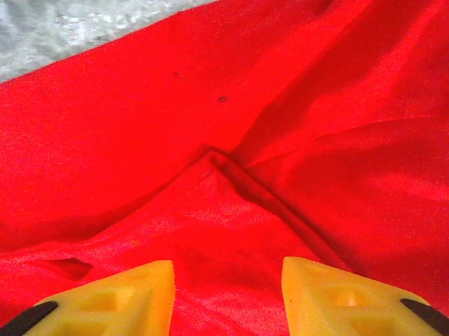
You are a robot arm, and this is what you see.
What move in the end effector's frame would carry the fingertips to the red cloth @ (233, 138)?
0.3 cm to the right; 3.1 cm up; 5.0 cm forward
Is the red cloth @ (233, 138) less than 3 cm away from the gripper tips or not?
no
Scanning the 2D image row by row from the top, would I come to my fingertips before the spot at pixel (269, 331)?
yes
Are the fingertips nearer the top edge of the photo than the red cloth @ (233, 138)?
no
